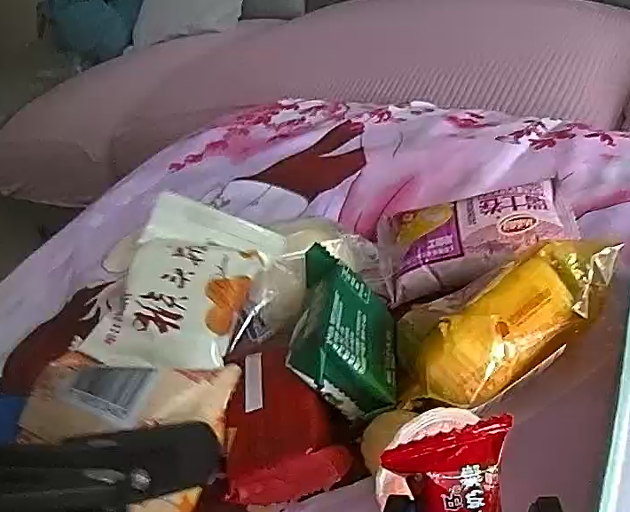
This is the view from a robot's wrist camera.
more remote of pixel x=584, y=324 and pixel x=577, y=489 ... Pixel x=584, y=324
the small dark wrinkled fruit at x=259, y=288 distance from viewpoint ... Not in the image
